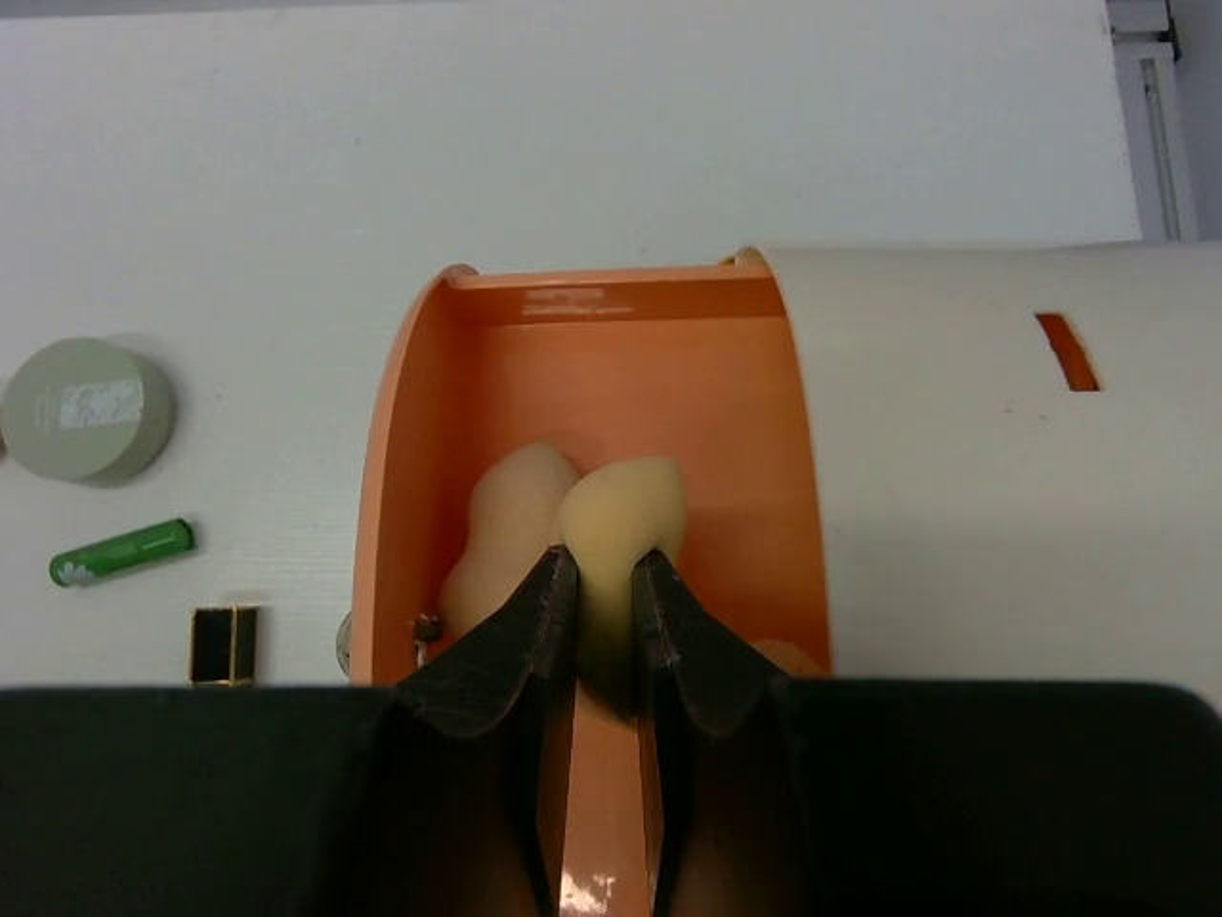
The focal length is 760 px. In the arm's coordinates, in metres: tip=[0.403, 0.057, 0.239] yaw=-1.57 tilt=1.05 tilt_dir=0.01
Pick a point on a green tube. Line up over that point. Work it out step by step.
Green tube: at (167, 539)
Going straight down, the gripper lands at: (604, 560)
Offset right in the picture ~ -0.232 m
Offset up in the picture ~ 0.024 m
Picture right, in the arm's axes = (cos(yaw), sin(yaw)) = (cos(-1.57), sin(-1.57)) = (0.001, -1.000)
Picture up, in the arm's axes = (-sin(yaw), cos(yaw)) = (1.000, 0.001)
Move = offset right * picture right + offset up * picture up = -0.232 * (0.001, -1.000) + 0.024 * (1.000, 0.001) = (0.024, 0.232) m
New position = tip + move = (0.403, 0.057) + (0.024, 0.232) = (0.427, 0.289) m
Length of the move = sqrt(0.024**2 + 0.232**2) = 0.233 m
Lined up before the move (within 0.02 m)? 0.233 >= 0.02, so no
